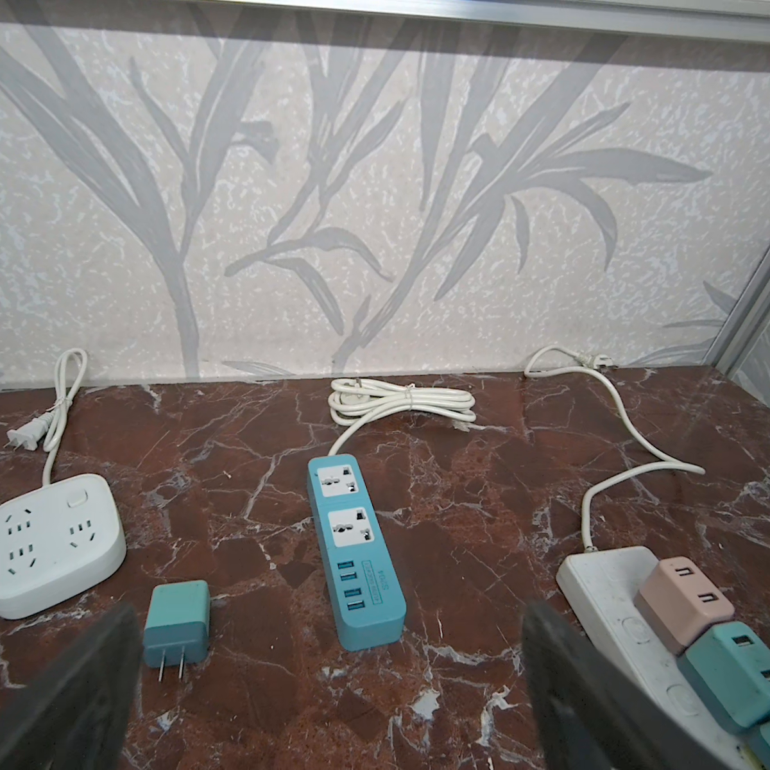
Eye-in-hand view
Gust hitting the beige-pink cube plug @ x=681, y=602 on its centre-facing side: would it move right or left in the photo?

Right.

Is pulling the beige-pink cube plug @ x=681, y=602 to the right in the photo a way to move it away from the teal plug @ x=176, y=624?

Yes.

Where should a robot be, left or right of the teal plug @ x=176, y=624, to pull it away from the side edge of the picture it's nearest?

Right.

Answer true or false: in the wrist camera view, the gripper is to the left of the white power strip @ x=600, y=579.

True.

